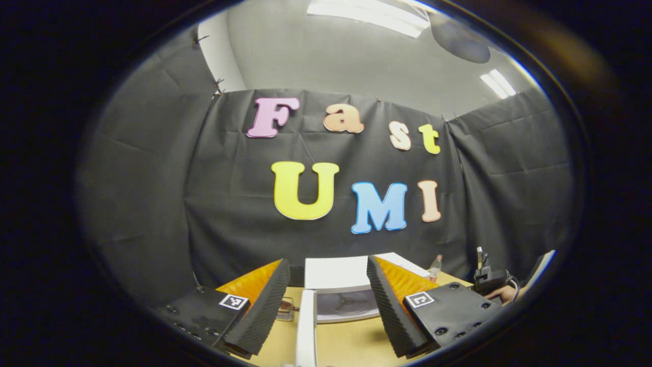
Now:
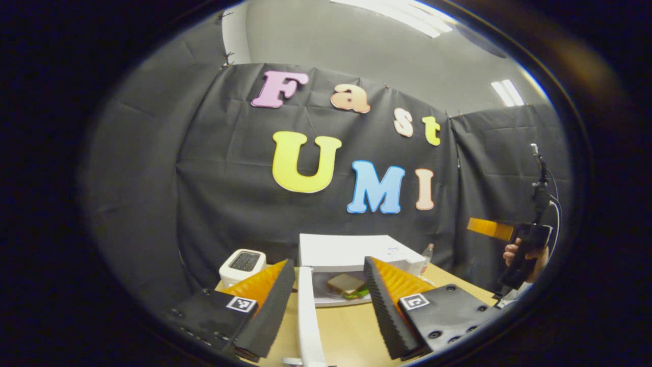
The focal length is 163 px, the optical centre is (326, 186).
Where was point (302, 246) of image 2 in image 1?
[306, 270]
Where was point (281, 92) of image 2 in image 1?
[274, 120]
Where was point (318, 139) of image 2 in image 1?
[315, 167]
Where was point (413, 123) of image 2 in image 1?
[410, 135]
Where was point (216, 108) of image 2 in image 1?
[214, 142]
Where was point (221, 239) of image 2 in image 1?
[232, 265]
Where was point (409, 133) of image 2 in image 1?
[407, 146]
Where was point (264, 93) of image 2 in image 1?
[257, 122]
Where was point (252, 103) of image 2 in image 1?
[248, 134]
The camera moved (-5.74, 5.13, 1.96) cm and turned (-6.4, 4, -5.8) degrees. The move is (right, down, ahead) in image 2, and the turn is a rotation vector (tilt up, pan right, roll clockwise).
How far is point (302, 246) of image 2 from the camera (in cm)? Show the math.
Same point in image 1: (306, 270)
Lens distortion: too large to triangulate
Depth by eye ≈ 52.5 cm
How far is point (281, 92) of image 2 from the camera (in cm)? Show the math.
Same point in image 1: (274, 120)
Lens distortion: too large to triangulate
Depth by eye ≈ 81.4 cm
